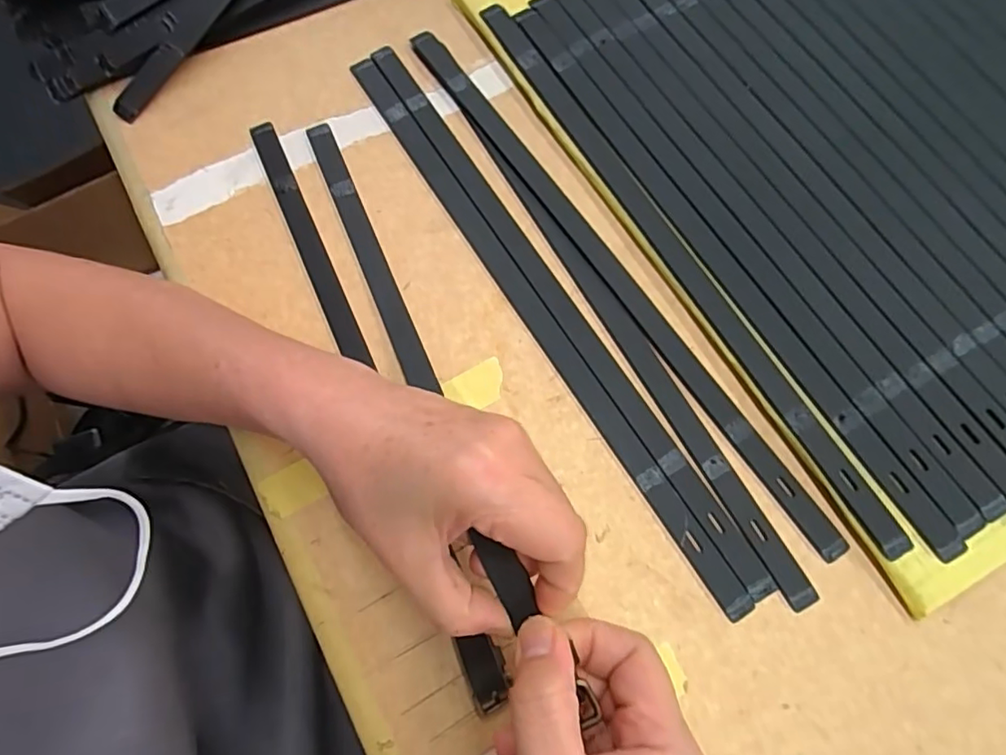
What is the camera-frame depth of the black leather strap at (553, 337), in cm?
33.2
